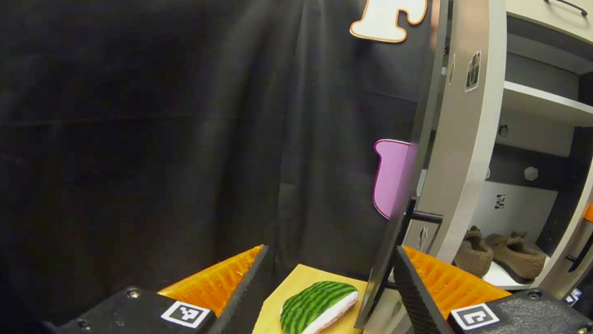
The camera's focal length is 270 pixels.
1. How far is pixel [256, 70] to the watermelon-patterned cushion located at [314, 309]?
Somewhere around 27.2 in.
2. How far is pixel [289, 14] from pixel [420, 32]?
Looks like 15.9 in.
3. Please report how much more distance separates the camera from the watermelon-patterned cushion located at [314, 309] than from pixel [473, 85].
I'd say 16.0 in.
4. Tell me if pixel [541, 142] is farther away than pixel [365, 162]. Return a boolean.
false
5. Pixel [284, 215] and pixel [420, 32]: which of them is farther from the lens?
The more distant is pixel [284, 215].
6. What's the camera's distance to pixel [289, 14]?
It's 25.3 in away.
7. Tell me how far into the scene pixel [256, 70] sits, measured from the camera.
The camera is 22.9 in from pixel [256, 70].
